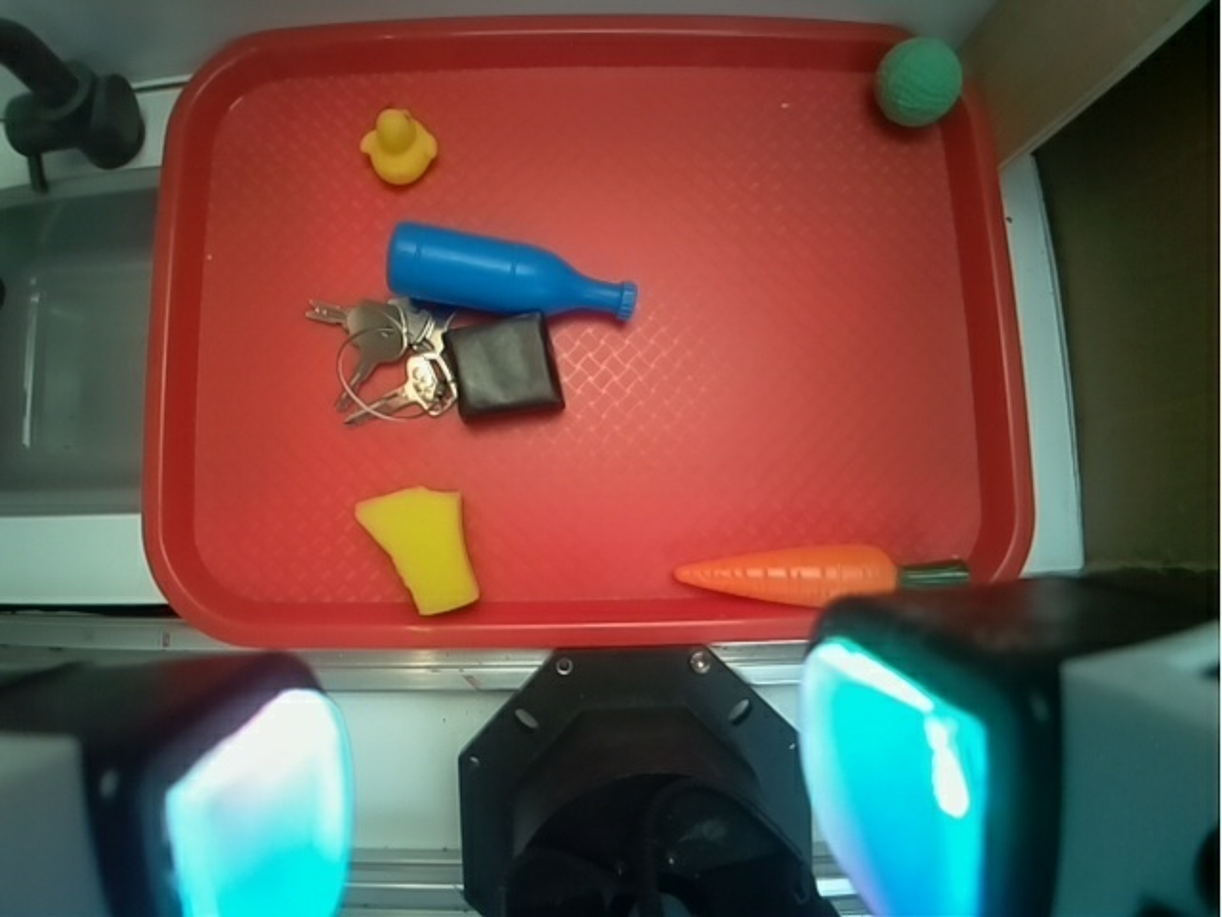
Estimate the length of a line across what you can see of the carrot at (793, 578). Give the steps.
True size ≈ 13.1 cm
Opposite edges: (692, 585), (965, 567)
Apparent size = √((965 - 692)² + (585 - 567)²) = 274 px
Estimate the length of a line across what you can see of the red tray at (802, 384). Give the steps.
True size ≈ 42.1 cm
Opposite edges: (149, 333), (1016, 333)
Apparent size = 1016 - 149 = 867 px
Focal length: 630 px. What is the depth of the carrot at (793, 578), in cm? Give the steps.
Depth = focal length × true size / apparent size = 630 × 13.1 / 274 = 30.1 cm
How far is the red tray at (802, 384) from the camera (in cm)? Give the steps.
Depth = focal length × true size / apparent size = 630 × 42.1 / 867 = 30.6 cm
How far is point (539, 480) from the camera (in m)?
0.30
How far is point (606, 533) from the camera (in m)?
0.30
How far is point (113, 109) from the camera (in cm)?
29.6
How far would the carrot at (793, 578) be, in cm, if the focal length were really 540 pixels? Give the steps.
Depth = focal length × true size / apparent size = 540 × 13.1 / 274 = 25.8 cm
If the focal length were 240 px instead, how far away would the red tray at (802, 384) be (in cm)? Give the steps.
Depth = focal length × true size / apparent size = 240 × 42.1 / 867 = 11.7 cm
